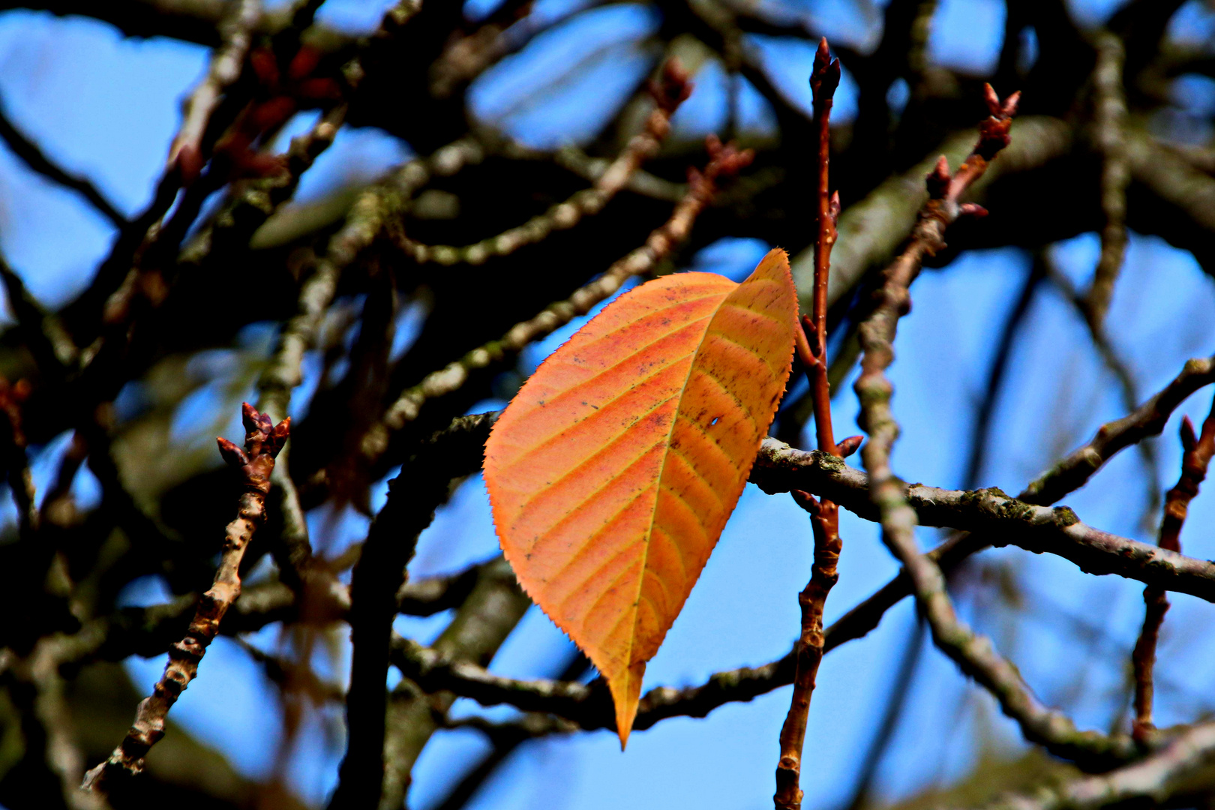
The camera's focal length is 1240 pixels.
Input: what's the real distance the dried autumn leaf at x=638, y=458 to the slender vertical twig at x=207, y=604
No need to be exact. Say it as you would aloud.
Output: Four inches.
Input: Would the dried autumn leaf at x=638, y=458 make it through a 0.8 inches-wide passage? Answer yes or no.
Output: No.
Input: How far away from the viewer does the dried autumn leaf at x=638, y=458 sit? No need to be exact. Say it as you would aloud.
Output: Nine inches.
